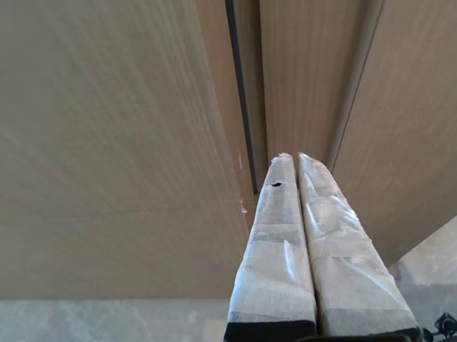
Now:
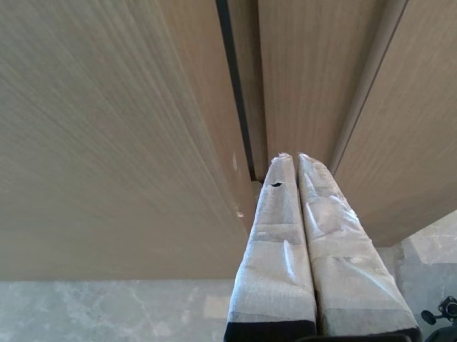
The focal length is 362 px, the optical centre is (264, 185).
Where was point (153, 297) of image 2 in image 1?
[155, 317]
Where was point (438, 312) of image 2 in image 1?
[435, 329]
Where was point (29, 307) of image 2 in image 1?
[33, 326]
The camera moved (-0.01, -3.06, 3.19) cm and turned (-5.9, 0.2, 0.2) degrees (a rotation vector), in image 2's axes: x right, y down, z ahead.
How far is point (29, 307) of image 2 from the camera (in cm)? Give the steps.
Same point in image 1: (33, 326)
Lens distortion: small
Corrected for the turn = (33, 326) rotated by (5.9, -0.2, -0.2) degrees = (39, 286)
Disparity in y = 286 − 307 = -21 px
Pixels from centre = 286 − 185 = 101 px
Depth = (focal length × move down − pixels from centre × move ahead) / disparity = (362 × (-3.06) − 101 × 3.19) / (-21) = (-1107.72 − 322.19) / (-21) = -1429.91 / (-21) = 68.1 cm
